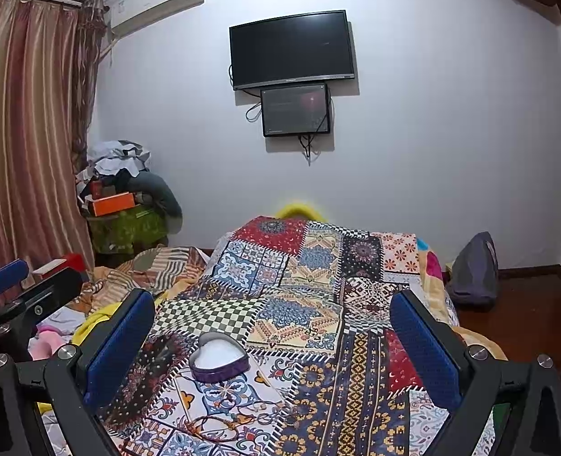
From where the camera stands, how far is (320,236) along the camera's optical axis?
1007 mm

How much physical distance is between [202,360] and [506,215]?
1.900 metres

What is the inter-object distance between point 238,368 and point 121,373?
39.6 cm

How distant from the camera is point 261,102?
152.2 centimetres

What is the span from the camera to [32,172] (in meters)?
1.314

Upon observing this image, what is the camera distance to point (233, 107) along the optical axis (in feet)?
5.386

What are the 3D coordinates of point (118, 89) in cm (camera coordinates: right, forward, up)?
(-132.1, 179.7, 112.3)

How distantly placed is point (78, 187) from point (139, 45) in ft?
3.961

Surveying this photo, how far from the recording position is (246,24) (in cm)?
136.8

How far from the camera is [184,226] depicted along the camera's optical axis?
2.011m

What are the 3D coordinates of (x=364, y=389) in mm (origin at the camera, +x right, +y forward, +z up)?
(135, 377, -257)

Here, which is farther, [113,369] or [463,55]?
[463,55]

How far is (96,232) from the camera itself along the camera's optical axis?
164.5 centimetres

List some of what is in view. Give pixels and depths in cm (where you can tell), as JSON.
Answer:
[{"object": "bracelets", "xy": [217, 426]}, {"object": "box", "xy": [220, 357], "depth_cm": 44.0}]

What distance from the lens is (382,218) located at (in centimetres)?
163.1

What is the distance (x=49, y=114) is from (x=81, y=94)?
399 mm

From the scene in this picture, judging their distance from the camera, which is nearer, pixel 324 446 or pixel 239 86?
pixel 324 446
